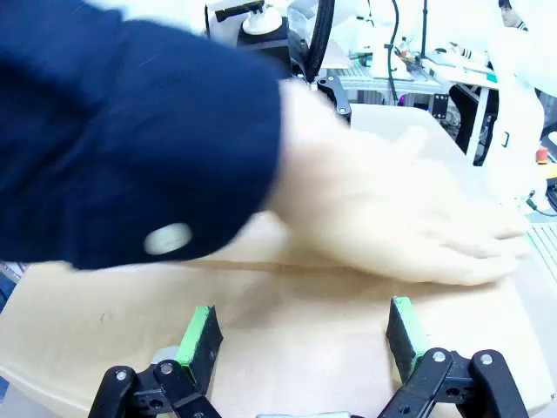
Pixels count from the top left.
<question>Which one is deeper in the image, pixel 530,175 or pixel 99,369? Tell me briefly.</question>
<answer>Of the two, pixel 99,369 and pixel 530,175, the farther is pixel 530,175.</answer>
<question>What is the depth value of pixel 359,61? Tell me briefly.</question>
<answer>From the lens, pixel 359,61 is about 168.0 centimetres away.</answer>
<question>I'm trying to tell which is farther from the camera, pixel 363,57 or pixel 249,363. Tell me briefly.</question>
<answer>For pixel 363,57 versus pixel 249,363, the deeper object is pixel 363,57.</answer>
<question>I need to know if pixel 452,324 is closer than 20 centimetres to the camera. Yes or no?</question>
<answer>yes</answer>
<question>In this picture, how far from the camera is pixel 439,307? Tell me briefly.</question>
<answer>From where the picture was taken, pixel 439,307 is about 15.6 centimetres away.</answer>
